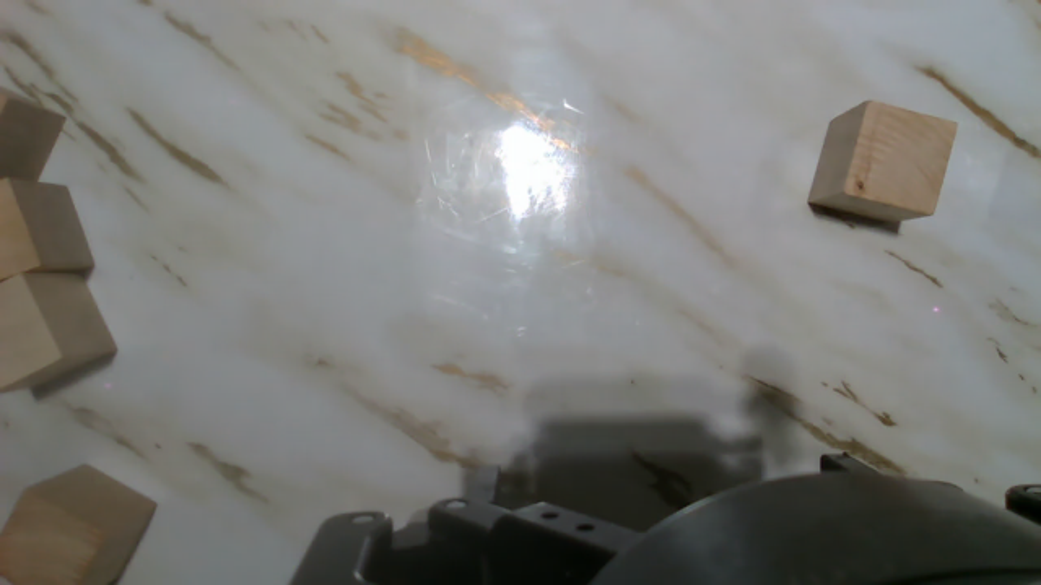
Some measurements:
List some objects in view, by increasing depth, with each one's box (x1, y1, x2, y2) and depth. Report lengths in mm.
1. wooden cube: [808, 101, 956, 221], 372 mm
2. wooden cube: [0, 273, 115, 392], 381 mm
3. wooden cube: [0, 465, 156, 585], 384 mm
4. wooden cube: [0, 179, 93, 280], 389 mm
5. wooden cube: [0, 88, 65, 180], 401 mm

